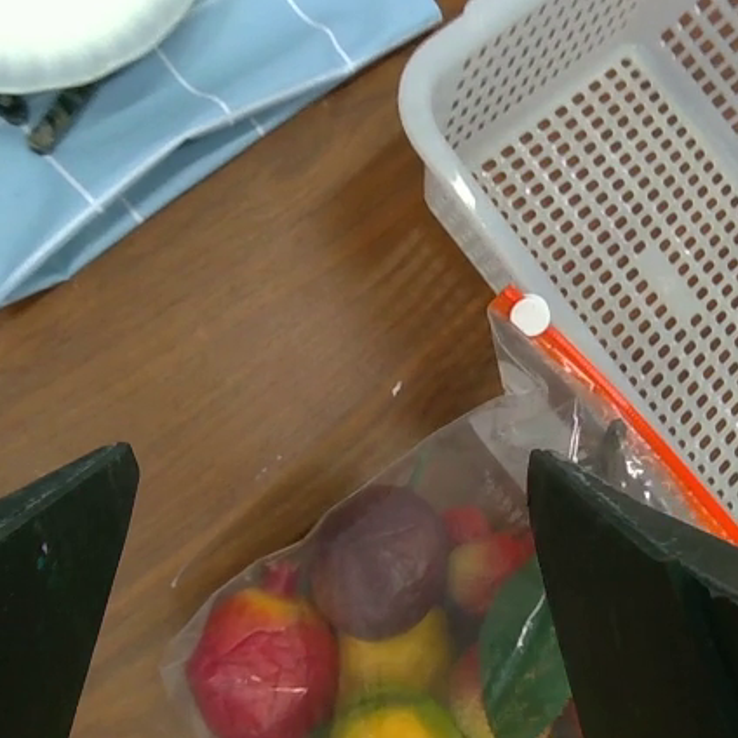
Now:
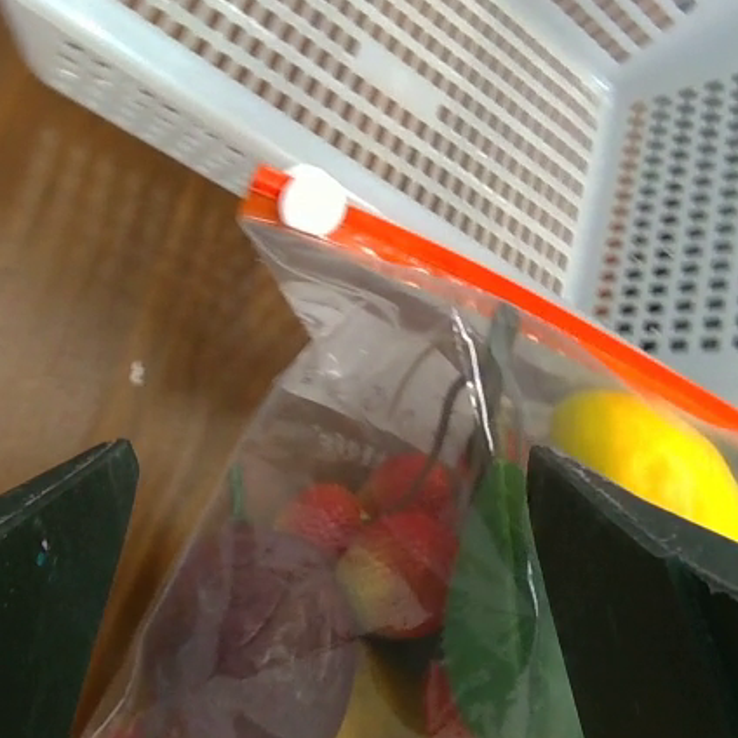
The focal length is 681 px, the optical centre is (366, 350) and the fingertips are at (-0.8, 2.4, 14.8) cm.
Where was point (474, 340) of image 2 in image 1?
[582, 422]
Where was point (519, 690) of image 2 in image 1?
[516, 646]
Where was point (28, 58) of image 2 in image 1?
[425, 190]
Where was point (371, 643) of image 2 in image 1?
[450, 611]
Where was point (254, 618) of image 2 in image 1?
[392, 528]
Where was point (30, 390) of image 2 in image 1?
[337, 367]
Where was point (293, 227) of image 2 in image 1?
[514, 324]
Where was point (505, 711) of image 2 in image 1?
[507, 661]
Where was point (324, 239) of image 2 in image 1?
[529, 338]
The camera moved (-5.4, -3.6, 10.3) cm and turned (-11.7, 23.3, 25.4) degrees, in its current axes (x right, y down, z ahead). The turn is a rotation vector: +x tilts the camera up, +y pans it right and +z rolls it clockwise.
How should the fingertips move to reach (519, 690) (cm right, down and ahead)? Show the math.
In image 1: (516, 646)
Lens distortion: small
Corrected for the turn = (516, 646) rotated by (11.7, -23.3, -25.4) degrees = (317, 463)
Disparity in y = 463 − 690 = -227 px
Pixels from centre = 463 − 350 = 113 px
Depth = (focal length × move down − pixels from centre × move ahead) / disparity = (681 × (-3.6) − 113 × 10.3) / (-227) = (-2451.6 − 1163.9) / (-227) = -3615.5 / (-227) = 15.9 cm
Right of the camera = (x − centre x) × depth / focal length = (519 − 366) × 15.9 / 681 = 3.6 cm
Down from the camera = (y − centre y) × depth / focal length = (690 − 350) × 15.9 / 681 = 7.9 cm
Offset = (right, down, depth) − fingertips = (3.6, 7.9, 15.9) − (-0.8, 2.4, 14.8) = (4.4, 5.5, 1.1) cm
Between the fingers? no
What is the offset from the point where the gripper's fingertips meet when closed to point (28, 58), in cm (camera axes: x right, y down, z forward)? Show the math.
In image 1: (425, 190)
Lens distortion: small, but the parallax is too slight for a reliable depth
Depth ≈ 22.5 cm
Right of the camera ≈ -11.3 cm
Down from the camera ≈ -9.8 cm
Offset = (right, down, depth) − fingertips = (-11.3, -9.8, 22.5) − (-0.8, 2.4, 14.8) = (-10.5, -12.2, 7.7) cm
Between the fingers? no
